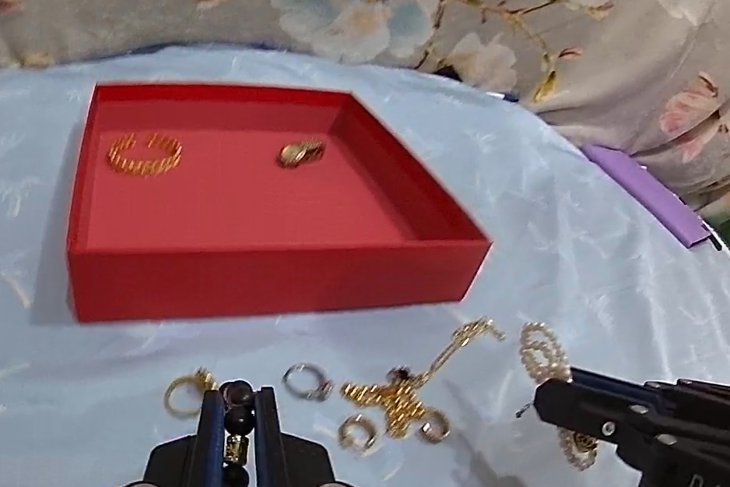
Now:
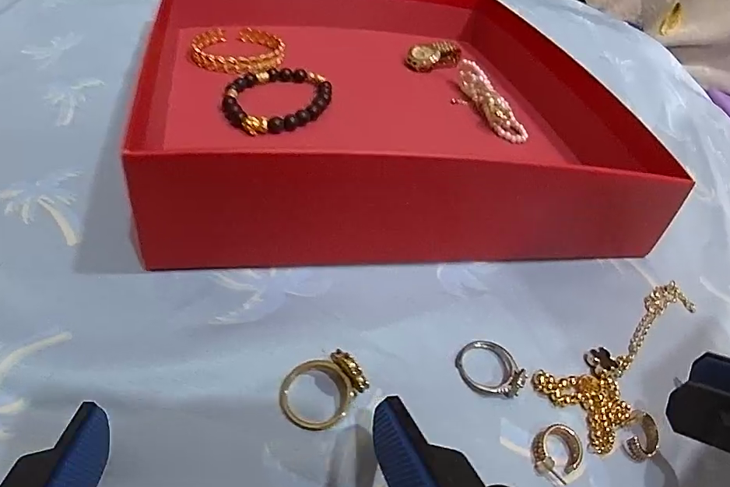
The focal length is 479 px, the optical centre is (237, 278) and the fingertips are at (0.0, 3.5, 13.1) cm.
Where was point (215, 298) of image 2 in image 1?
[123, 340]
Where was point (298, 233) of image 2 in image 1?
[175, 300]
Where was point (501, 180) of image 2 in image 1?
[331, 259]
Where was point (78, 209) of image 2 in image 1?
[30, 281]
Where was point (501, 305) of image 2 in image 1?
[321, 341]
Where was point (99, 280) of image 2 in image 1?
[48, 330]
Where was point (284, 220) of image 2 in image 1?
[166, 293]
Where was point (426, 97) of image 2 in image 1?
[289, 192]
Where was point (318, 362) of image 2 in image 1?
[188, 377]
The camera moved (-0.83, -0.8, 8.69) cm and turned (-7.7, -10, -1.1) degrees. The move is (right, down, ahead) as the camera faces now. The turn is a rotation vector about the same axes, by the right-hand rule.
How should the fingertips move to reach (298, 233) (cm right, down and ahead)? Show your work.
In image 1: (175, 300)
Lens distortion: small
Without the rotation = (175, 300) rotated by (7.7, 10, 1.1) degrees = (259, 235)
Disparity in x = 259 - 298 = -39 px
Pixels from centre = 259 - 237 = 22 px
Depth = (focal length × move right - pixels from centre × move ahead) / disparity = (479 × (-0.83) - 22 × 8.69) / (-39) = (-397.57 - 191.18) / (-39) = -588.75 / (-39) = 15.1 cm
Right of the camera = (x - centre x) × depth / focal length = (298 - 237) × 15.1 / 479 = 1.9 cm
Down from the camera = (y - centre y) × depth / focal length = (233 - 278) × 15.1 / 479 = -1.4 cm
From the fingertips = (right, down, depth) - fingertips = (1.9, -1.4, 15.1) - (0.0, 3.5, 13.1) = (1.9, -4.9, 2.0) cm
Between the fingers? no
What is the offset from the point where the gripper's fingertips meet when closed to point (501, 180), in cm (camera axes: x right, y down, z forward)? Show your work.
In image 1: (331, 259)
Lens distortion: too large to triangulate
Depth by eye ≈ 13.7 cm
Right of the camera ≈ 8.6 cm
Down from the camera ≈ -3.2 cm
From the fingertips = (right, down, depth) - fingertips = (8.6, -3.2, 13.7) - (0.0, 3.5, 13.1) = (8.6, -6.7, 0.6) cm
Between the fingers? no
